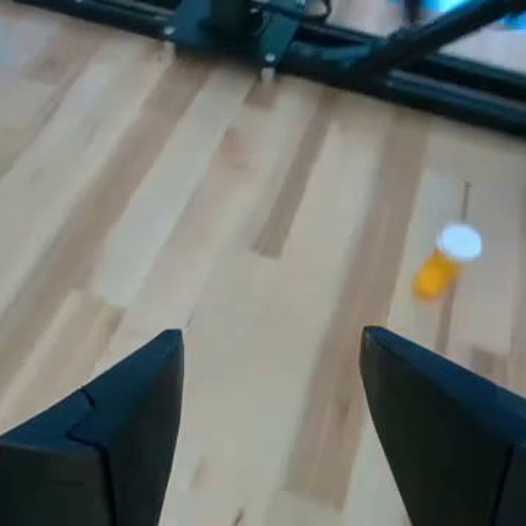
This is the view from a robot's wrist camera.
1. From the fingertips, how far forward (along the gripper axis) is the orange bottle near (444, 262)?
0.206 m
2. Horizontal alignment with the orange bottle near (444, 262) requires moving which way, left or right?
right
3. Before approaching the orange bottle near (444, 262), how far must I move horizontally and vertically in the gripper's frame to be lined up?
0.136 m to the right and 0.050 m down
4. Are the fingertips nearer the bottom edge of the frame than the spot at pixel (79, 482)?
no
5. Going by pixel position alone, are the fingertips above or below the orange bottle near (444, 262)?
below
